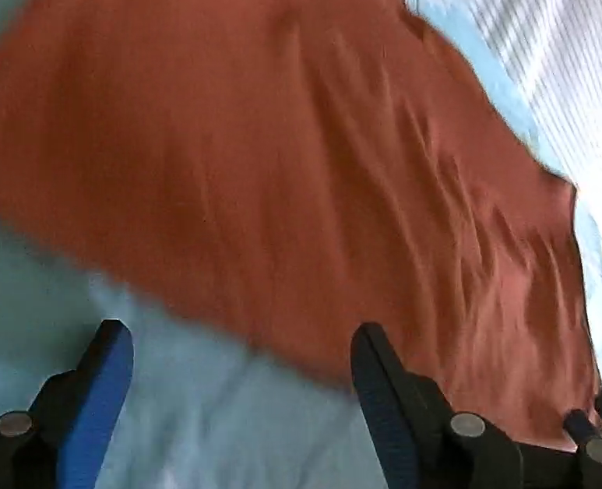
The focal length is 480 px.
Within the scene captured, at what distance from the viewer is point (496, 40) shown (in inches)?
19.69

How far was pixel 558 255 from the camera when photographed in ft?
1.394

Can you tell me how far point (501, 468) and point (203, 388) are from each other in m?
0.087

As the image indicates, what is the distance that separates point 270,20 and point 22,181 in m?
0.143

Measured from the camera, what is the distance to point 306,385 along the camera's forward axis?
0.159 metres

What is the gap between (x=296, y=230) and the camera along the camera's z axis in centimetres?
16.7

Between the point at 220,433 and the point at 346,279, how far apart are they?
7.8cm

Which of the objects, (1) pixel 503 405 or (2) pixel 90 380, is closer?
(2) pixel 90 380

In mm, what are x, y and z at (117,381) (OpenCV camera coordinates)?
(-40, 31, 99)

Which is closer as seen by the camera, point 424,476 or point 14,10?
point 424,476

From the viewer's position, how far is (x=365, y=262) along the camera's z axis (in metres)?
0.194

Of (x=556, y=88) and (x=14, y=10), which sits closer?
(x=14, y=10)

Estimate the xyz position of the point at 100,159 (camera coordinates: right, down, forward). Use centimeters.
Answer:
(-5.3, -2.2, 11.8)

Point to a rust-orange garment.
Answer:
(275, 121)

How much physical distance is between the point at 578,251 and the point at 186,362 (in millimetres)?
455

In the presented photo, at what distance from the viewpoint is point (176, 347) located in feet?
0.420

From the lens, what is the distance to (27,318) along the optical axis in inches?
3.93

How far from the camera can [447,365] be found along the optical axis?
0.735 feet
